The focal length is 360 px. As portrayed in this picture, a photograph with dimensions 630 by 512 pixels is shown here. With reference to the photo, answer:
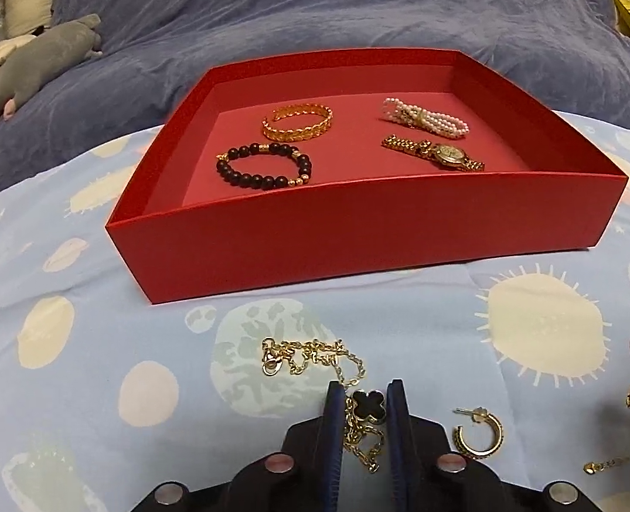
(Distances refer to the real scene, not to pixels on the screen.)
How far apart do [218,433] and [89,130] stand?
0.83m

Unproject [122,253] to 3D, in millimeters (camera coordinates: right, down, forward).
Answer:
(-82, -4, 139)

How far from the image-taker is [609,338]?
123 mm

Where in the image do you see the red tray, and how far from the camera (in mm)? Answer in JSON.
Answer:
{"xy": [368, 239], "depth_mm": 147}

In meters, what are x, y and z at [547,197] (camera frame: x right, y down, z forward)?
(0.100, -0.029, 0.135)

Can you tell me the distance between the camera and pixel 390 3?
2.778 ft

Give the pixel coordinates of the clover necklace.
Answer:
(368, 406)

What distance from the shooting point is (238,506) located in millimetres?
59

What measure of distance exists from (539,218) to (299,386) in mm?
129

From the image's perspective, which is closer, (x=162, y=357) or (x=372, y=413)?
(x=372, y=413)

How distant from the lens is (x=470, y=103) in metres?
0.29

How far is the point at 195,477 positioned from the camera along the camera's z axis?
0.10m

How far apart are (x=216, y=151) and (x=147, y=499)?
0.816 feet

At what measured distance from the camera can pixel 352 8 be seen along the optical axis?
0.82 metres

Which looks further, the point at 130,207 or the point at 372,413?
the point at 130,207

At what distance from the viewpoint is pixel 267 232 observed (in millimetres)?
140

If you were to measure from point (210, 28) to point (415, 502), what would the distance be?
3.677 feet

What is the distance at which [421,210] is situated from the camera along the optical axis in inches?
5.45

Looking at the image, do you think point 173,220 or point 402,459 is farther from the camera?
point 173,220
